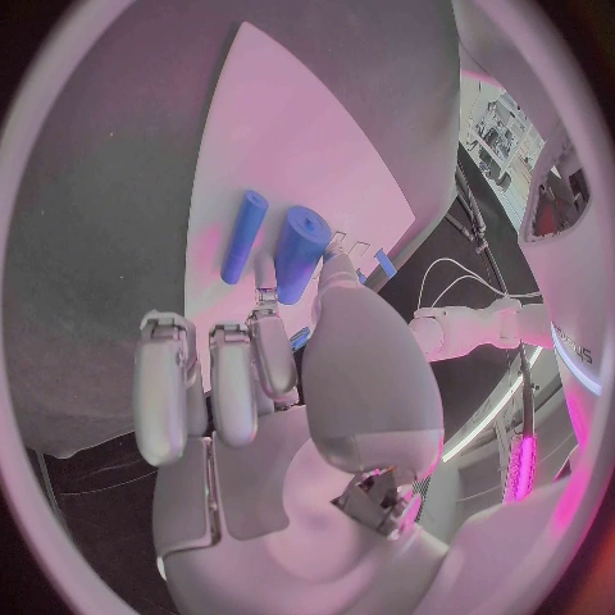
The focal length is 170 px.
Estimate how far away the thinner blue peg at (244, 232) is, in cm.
8.8
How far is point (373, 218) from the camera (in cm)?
19.1
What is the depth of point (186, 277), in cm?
9.9
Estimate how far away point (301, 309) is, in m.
0.279
